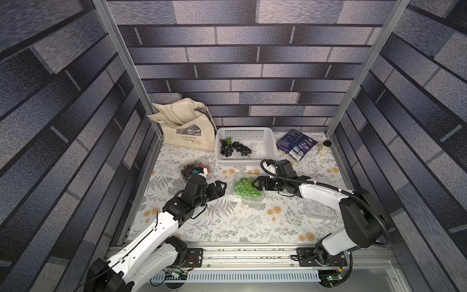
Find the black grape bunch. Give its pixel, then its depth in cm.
(227, 146), 104.7 cm
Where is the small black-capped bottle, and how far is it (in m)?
(326, 144), 1.043 m
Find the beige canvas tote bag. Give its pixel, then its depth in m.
(194, 128), 1.083 m
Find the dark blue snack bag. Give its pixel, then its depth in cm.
(298, 145), 110.6 cm
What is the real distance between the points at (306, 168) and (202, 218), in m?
0.650
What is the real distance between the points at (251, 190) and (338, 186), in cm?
49.9
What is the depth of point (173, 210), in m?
0.555
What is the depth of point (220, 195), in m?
0.715
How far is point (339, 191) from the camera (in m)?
0.514
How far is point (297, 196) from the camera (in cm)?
67.2
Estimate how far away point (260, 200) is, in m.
0.922
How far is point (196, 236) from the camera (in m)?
0.814
